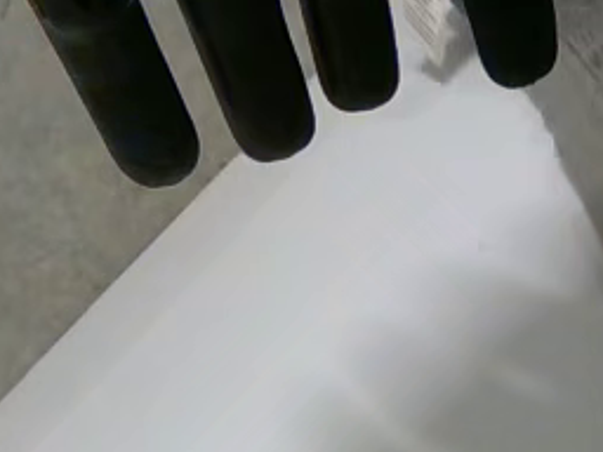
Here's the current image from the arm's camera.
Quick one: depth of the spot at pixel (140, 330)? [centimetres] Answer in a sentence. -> Along the camera's viewing axis, the spot at pixel (140, 330) is 48.7 cm out.
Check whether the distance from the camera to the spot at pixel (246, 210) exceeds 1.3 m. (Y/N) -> N
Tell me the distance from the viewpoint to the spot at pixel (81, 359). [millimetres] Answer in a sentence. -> Seen from the camera, the spot at pixel (81, 359) lies at a depth of 532 mm.
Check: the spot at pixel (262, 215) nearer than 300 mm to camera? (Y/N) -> N
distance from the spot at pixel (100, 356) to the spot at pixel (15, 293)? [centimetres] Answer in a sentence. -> The Euclidean distance from the spot at pixel (100, 356) to the spot at pixel (15, 293) measures 10.9 cm.
